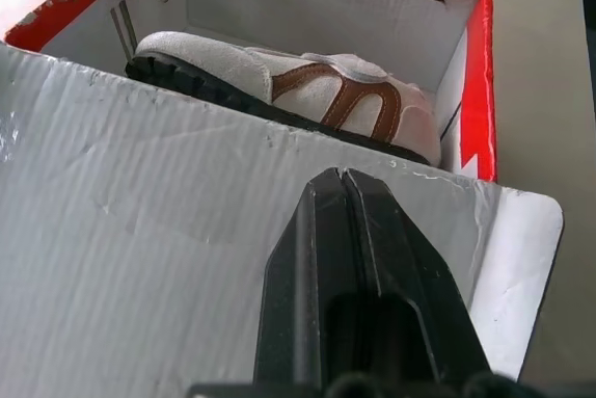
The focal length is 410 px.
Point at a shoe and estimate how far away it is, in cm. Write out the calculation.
Position in the image: (343, 97)
Opposite edges: (143, 39), (435, 122)
Apparent size = sqrt((435 - 143)**2 + (122 - 39)**2) = 304 px
Actual size ~ 12.8 cm
Distance from the camera = focal length * actual size / apparent size = 410 * 12.8 / 304 = 17.3 cm
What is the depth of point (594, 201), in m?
0.238
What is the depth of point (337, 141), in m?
0.124
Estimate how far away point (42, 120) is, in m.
0.128
